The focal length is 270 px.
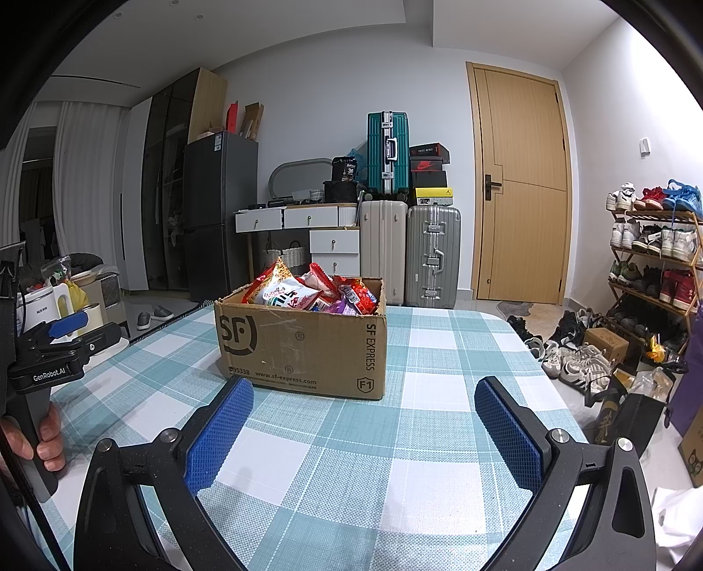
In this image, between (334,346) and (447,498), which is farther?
(334,346)

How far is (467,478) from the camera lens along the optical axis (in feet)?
0.643

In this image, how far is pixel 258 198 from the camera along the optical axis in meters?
2.511

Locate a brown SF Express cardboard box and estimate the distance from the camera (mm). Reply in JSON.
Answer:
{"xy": [302, 347], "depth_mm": 300}

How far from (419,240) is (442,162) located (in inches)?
27.70

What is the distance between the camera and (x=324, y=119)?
215.8 cm

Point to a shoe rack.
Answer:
(654,254)

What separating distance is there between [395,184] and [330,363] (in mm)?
1864

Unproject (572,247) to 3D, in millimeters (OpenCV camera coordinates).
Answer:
(2163, -592, 2150)

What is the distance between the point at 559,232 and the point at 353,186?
205.3 centimetres

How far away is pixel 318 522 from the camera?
0.157 metres

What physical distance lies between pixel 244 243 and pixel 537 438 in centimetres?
270.1

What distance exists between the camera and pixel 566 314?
1617mm

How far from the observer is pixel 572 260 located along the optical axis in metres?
2.188

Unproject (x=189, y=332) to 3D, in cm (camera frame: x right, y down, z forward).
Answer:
(-34.6, 5.6, 44.9)

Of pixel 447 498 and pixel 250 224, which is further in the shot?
pixel 250 224

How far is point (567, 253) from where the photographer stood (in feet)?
7.082

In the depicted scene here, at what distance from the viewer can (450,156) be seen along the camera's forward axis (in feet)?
6.899

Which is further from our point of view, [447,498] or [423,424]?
[423,424]
